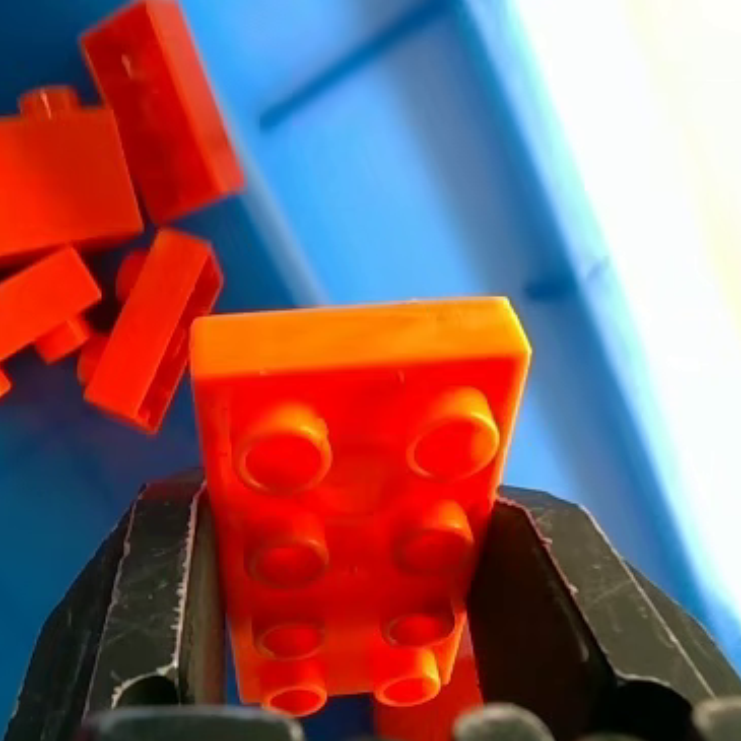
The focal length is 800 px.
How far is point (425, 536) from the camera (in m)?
0.087
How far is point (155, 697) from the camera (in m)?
0.063
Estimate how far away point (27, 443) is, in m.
0.138
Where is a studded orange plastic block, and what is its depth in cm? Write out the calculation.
Location: (358, 484)
Opposite edges: (216, 517), (490, 499)
Apparent size = √((490 - 216)² + (517 - 499)²) = 275 px
Actual size ≈ 2.9 cm
Distance = focal length × actual size / apparent size = 800 × 2.9 / 275 = 8.4 cm
